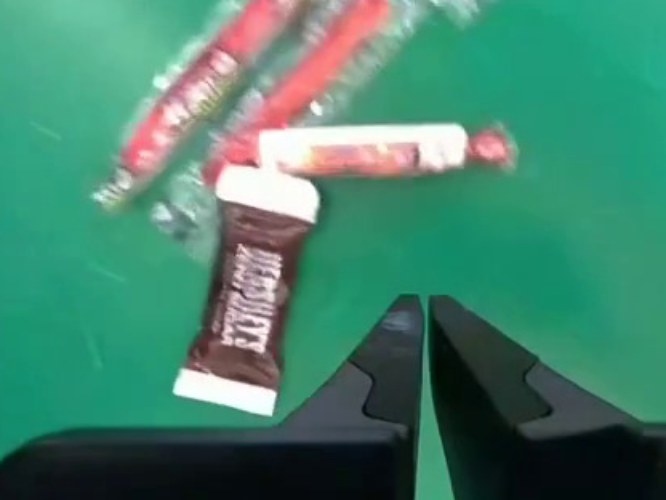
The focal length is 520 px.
Input: how far away is the dark brown bar at x=244, y=310 from the camera in this shot
I need it in centimetres. Reply in plain English.
Output: Approximately 17.8cm.
Input: how far away is the point at x=191, y=306 from the camera in this shot
I need it in centimetres. Reply in plain English.
Output: Approximately 18.2cm.
Input: how far away is the point at x=245, y=245 from the camera in this shot
I need it in centimetres. Reply in plain English.
Output: Approximately 17.6cm.
Input: how far away is the point at x=183, y=473 from the camera in this shot
I need it in centimetres. Reply in plain English.
Output: Approximately 3.5cm.
